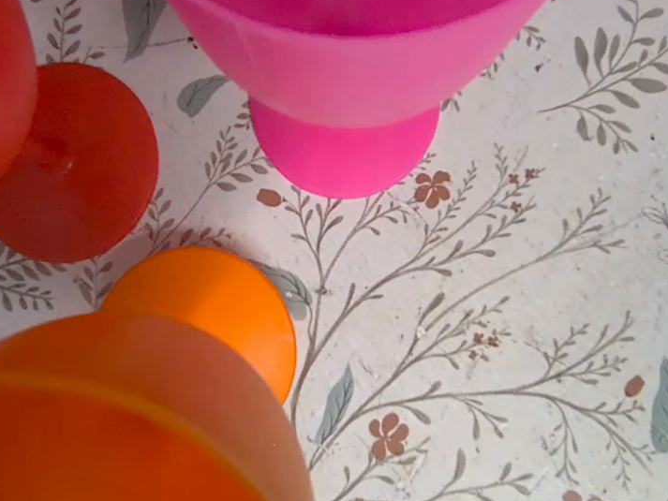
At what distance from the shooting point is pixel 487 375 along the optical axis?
24.4cm

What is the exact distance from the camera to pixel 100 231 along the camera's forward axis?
0.24 m

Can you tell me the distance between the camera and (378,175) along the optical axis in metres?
0.25

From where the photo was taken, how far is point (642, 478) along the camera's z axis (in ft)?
0.80

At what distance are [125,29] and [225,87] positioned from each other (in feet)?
0.15

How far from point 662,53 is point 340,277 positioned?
15.3 cm

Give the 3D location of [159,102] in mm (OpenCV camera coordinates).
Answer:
(-70, -56, 248)

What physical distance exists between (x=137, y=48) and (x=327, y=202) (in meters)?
0.10

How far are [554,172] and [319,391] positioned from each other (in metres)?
0.12

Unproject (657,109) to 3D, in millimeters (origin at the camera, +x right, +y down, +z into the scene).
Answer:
(127, -53, 250)

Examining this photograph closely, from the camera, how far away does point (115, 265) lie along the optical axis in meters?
0.24

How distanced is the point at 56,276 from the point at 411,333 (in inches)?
5.50

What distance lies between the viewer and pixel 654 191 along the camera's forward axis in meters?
0.25

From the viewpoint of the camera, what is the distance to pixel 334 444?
243mm

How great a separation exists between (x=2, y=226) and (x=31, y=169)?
2.3cm

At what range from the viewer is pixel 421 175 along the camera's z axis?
0.813 ft

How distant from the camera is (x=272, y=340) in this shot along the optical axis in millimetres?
228

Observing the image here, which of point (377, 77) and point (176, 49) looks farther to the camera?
point (176, 49)

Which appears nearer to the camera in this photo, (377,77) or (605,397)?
(377,77)

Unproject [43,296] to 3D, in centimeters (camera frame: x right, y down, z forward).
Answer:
(-11.4, 1.6, 24.4)
